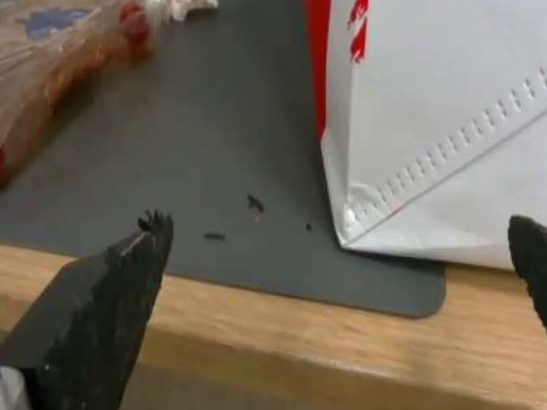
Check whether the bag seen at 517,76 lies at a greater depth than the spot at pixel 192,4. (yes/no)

No

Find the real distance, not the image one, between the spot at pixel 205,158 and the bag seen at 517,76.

About 17 cm

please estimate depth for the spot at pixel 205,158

About 25 cm

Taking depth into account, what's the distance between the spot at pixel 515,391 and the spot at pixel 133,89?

About 28 cm

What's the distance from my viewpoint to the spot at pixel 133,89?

About 31 cm

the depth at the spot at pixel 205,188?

About 23 cm

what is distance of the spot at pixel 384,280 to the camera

About 18 cm

